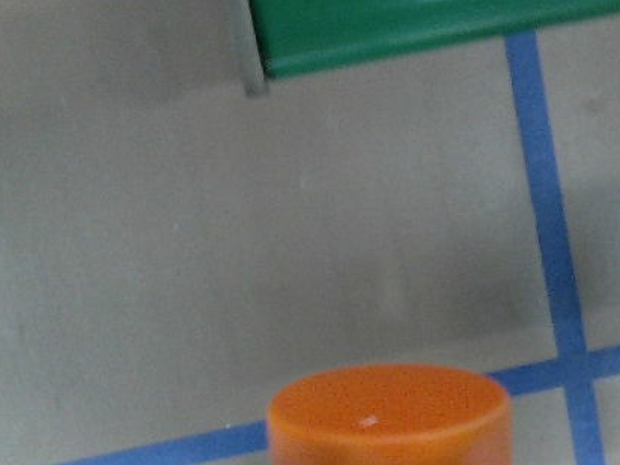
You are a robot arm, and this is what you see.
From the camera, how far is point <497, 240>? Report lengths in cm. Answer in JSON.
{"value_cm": 22.4}
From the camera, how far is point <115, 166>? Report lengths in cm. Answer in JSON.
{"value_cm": 22.3}
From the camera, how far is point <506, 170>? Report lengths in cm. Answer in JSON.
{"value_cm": 22.2}
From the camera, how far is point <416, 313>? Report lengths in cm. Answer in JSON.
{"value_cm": 22.5}
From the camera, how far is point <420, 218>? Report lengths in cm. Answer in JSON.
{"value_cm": 22.3}
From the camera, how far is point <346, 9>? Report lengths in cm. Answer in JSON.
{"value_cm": 15.1}
